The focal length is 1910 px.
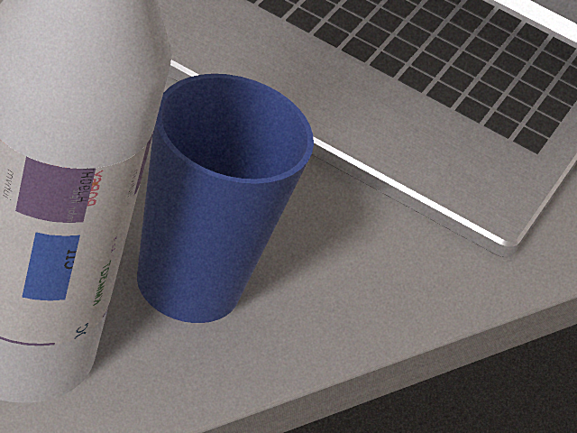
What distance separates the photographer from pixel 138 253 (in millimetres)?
971

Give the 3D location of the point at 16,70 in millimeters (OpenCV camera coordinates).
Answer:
(-108, -58, 759)

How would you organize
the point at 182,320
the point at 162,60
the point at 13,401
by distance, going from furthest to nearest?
the point at 182,320 > the point at 13,401 > the point at 162,60

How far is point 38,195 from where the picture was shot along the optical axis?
31.21 inches

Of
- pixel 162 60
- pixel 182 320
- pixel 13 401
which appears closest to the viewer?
pixel 162 60

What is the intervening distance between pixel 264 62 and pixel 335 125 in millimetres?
60

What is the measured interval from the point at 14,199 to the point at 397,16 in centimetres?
41.1

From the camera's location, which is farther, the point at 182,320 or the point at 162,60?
the point at 182,320

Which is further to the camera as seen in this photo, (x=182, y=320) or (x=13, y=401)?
(x=182, y=320)

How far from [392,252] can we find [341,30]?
171 mm

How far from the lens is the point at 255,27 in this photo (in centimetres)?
111.0

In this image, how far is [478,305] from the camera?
1004mm

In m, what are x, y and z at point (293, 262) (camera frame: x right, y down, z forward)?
(0.003, 0.024, 0.994)

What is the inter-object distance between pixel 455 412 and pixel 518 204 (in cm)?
112.2

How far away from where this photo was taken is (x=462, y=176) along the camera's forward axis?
1.058 meters

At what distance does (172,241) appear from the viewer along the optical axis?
35.66 inches

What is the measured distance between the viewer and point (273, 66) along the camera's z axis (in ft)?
3.570

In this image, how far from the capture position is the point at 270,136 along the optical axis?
92.8cm

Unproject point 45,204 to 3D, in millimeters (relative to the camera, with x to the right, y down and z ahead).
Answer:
(-101, -5, 796)

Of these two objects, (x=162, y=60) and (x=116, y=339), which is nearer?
(x=162, y=60)

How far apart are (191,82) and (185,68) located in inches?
6.33

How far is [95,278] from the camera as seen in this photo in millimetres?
840

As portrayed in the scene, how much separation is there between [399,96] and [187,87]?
21.9cm
